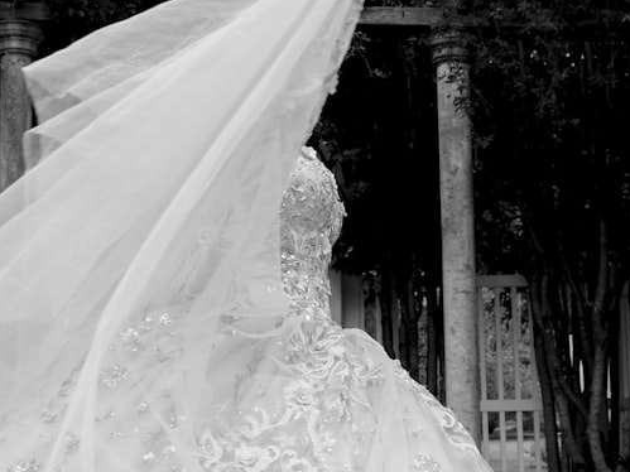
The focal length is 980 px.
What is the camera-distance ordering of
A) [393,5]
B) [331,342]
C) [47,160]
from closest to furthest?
1. [47,160]
2. [331,342]
3. [393,5]

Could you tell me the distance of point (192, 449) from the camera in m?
1.76

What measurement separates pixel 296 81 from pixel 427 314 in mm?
6386

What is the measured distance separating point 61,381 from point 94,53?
703mm

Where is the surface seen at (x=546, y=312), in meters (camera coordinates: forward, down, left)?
(7.35, 0.56, -1.69)

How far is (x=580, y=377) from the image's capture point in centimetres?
762

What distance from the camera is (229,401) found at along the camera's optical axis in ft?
6.35

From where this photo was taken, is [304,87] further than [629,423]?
No

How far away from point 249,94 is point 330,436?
0.68 m

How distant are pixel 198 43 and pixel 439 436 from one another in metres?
0.94

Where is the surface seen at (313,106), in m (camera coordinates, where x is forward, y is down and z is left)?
(1.99, -0.26, 0.00)

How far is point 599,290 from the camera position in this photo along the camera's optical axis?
22.9ft

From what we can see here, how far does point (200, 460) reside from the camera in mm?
1762

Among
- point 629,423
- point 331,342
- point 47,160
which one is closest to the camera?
point 47,160

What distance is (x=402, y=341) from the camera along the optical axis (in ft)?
26.7

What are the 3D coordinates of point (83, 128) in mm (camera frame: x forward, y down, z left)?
(1880, -208, 446)

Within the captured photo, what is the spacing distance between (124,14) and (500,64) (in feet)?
6.74

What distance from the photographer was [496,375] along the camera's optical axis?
778 cm

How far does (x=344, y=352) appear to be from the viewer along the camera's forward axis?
212 centimetres

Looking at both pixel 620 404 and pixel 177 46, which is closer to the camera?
pixel 177 46

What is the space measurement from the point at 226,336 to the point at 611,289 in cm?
554

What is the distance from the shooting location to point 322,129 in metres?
7.38
